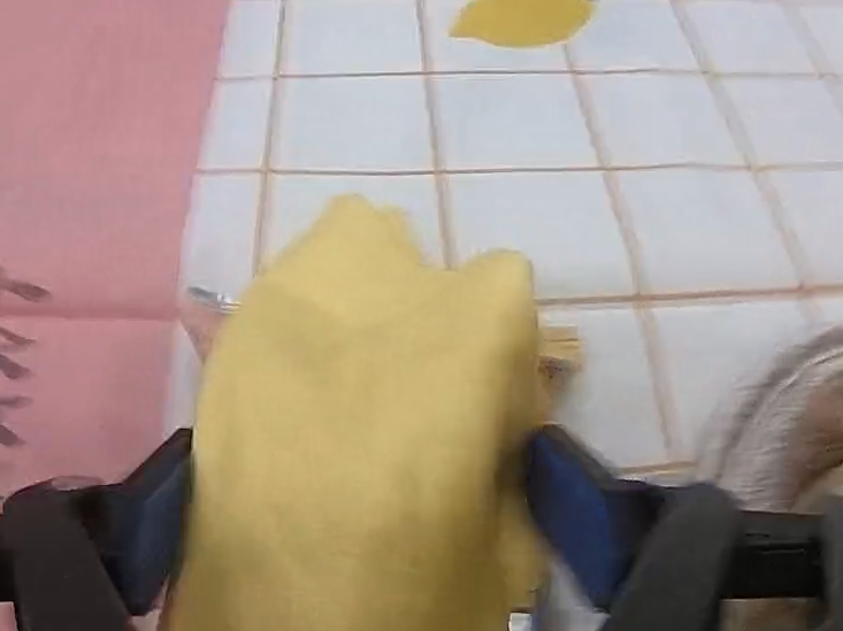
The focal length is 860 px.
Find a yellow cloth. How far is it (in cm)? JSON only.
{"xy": [361, 539], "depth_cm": 11.6}
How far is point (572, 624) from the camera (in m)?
0.151
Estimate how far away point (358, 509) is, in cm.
11.9
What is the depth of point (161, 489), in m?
0.115
